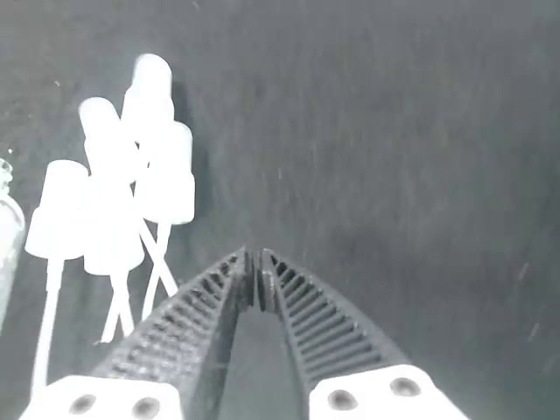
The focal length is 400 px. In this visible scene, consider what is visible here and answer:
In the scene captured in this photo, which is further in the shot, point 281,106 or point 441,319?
point 281,106

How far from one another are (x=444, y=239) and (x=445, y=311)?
0.102ft

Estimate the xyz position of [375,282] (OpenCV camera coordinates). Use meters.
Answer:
(0.043, 0.033, 0.169)

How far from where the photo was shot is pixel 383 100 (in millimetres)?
203

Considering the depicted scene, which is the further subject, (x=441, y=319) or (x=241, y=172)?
(x=241, y=172)

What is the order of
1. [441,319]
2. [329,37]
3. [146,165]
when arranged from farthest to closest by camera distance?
1. [329,37]
2. [146,165]
3. [441,319]

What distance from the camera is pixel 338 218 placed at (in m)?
0.18

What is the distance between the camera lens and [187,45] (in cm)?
22.7

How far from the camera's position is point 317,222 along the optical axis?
7.12 inches

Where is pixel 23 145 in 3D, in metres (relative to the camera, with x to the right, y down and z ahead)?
(-0.132, -0.031, 0.210)

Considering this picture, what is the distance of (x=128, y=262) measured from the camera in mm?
169

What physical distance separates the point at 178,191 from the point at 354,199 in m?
0.08

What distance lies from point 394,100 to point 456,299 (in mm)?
101

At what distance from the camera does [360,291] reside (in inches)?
6.61

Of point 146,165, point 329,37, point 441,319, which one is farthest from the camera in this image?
point 329,37

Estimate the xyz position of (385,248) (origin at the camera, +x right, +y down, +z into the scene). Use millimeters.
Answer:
(48, 19, 174)

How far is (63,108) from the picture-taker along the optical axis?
21.7 cm

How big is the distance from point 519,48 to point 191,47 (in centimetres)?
17.6

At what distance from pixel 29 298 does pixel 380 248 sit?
0.517 feet

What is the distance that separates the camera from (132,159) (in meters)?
0.19

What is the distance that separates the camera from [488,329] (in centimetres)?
15.9

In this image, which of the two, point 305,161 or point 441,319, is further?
point 305,161

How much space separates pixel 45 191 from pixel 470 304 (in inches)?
7.45
